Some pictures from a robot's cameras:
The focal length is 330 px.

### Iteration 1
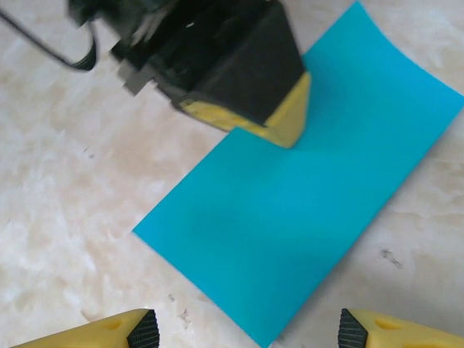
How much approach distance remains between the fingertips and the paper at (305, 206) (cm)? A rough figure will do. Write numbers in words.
nine centimetres
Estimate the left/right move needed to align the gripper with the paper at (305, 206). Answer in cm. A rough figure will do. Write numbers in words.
three centimetres right

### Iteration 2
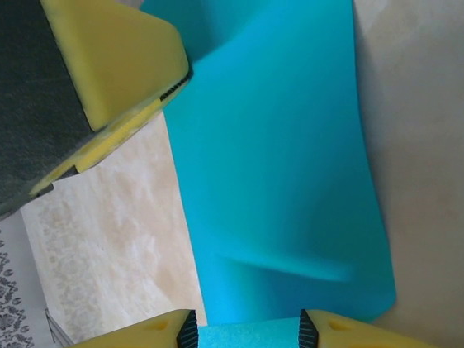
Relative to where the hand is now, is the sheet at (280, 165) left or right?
right
